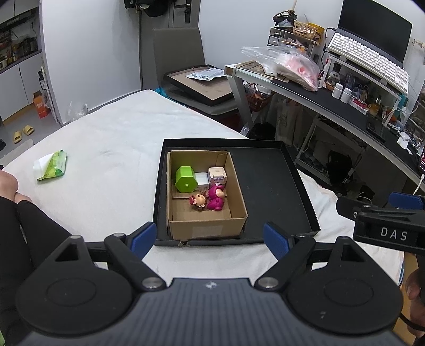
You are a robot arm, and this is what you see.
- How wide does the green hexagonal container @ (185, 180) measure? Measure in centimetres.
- 5.2 centimetres or so.
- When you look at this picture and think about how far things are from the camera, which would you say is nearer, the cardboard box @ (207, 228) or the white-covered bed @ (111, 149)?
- Should be the cardboard box.
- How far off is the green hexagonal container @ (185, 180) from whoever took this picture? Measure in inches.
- The green hexagonal container @ (185, 180) sits about 19.3 inches away.
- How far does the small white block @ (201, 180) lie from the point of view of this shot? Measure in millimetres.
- Somewhere near 527 millimetres.
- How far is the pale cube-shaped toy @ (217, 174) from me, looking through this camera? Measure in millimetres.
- Approximately 516 millimetres.
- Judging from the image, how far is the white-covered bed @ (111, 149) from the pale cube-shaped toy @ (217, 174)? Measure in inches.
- Approximately 15.4 inches.
